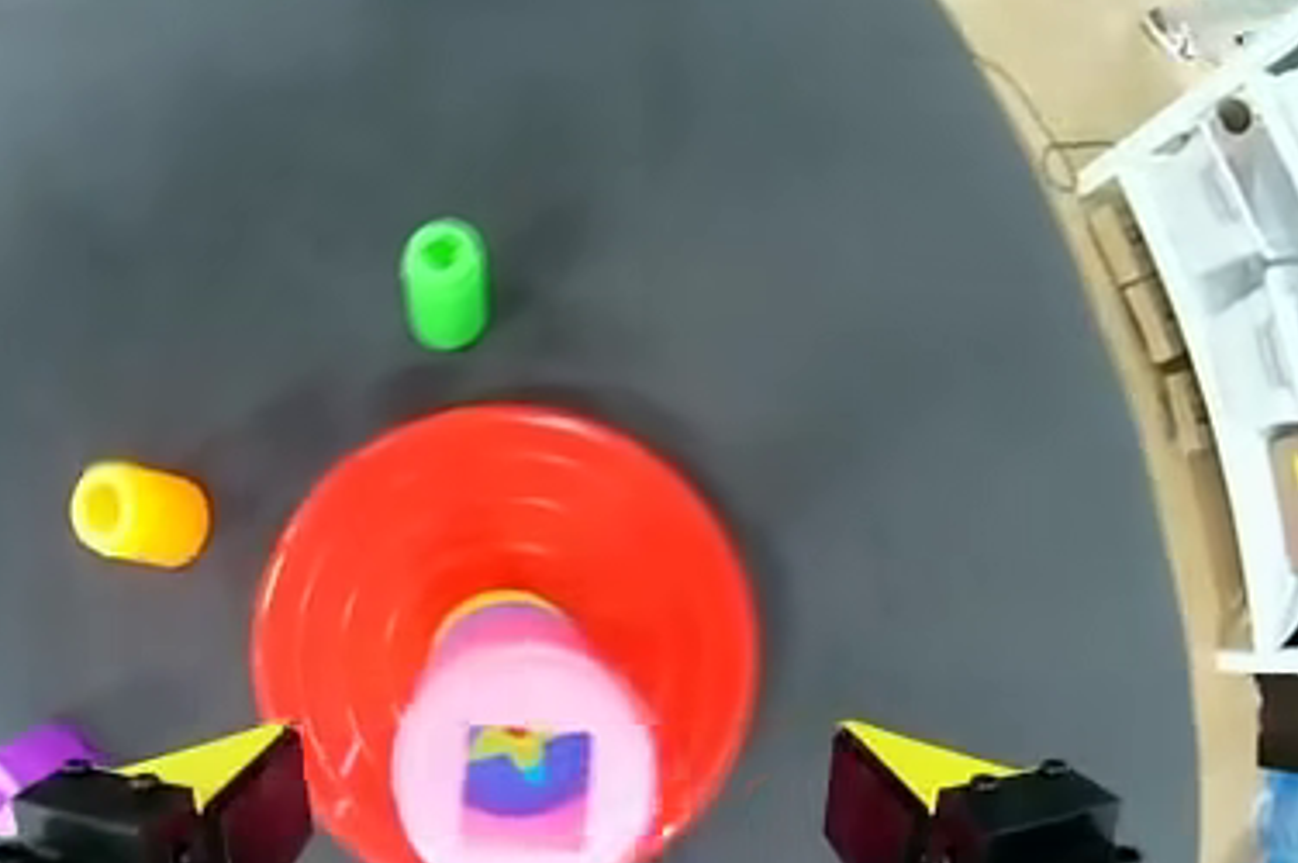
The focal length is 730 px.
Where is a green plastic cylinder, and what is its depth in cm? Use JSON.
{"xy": [443, 284], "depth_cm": 21.4}
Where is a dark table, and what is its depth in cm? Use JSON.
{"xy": [671, 91], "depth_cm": 29.0}
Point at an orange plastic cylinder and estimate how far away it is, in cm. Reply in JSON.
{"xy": [146, 512], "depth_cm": 19.6}
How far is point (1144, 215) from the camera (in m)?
1.050
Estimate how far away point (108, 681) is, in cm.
22.7
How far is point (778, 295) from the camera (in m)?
0.281
